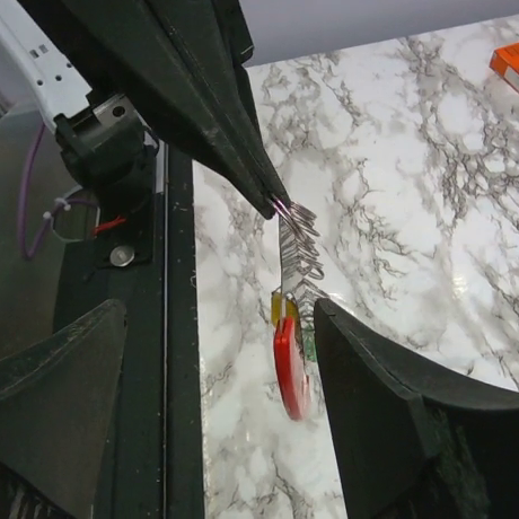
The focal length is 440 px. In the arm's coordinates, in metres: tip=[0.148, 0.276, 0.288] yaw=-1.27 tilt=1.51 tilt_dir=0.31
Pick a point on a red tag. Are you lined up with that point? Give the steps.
Red tag: pixel (289, 355)
Where the gripper would land if lowered vertically: (274, 469)
Offset right in the image ≈ 0.023 m
Offset up in the image ≈ -0.008 m, ignoring height (the point only appears above the landing spot because of the viewpoint)
Image right, in the arm's axes = (cos(yaw), sin(yaw)) = (cos(-1.27), sin(-1.27)) = (0.296, -0.955)
Image up, in the arm's axes = (-sin(yaw), cos(yaw)) = (0.955, 0.296)
Move = offset right × image right + offset up × image up = 0.023 × (0.296, -0.955) + (-0.008) × (0.955, 0.296) = (-0.001, -0.024) m
Target = tip + move = (0.148, 0.276) + (-0.001, -0.024) = (0.147, 0.252) m
Distance to move = √((-0.001)² + (-0.024)²) = 0.024 m
Lined up (within 0.02 m)? 0.024 ≥ 0.02, so no
